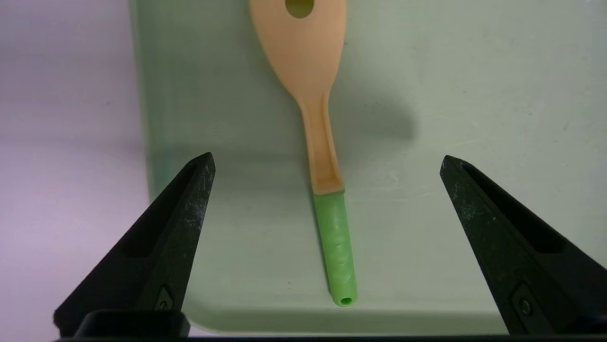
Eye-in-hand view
<question>What depth does the camera see pixel column 469, row 265 at? No need to be exact.</question>
<answer>172 mm</answer>
<question>Under 96 mm from the camera, pixel column 28, row 251? Reply YES or NO.</question>
<answer>NO</answer>
<question>Which is nearer in depth, pixel column 577, row 295 or pixel column 257, row 175?</question>
<answer>Pixel column 577, row 295</answer>
<question>If I'm looking through this camera, how far away is pixel column 403, row 59? No need to be exact.</question>
<answer>132 mm</answer>
<question>What is the distance between the camera and pixel column 464, row 271? No need to be exact.</question>
<answer>174 mm</answer>
<question>What distance is there between pixel column 403, row 59 and pixel column 28, row 251? No need to be exact.</question>
<answer>209 mm</answer>
<question>From where this photo was taken, how far away is pixel column 341, row 207? No need to be exact.</question>
<answer>146 mm</answer>
